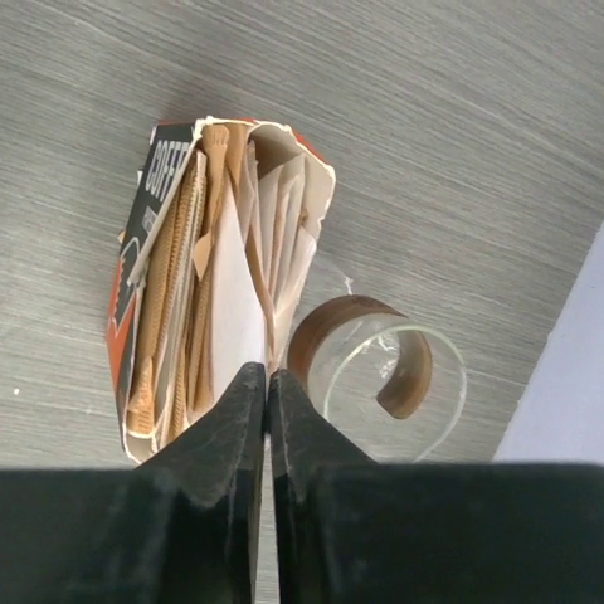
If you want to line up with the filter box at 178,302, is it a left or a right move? Left
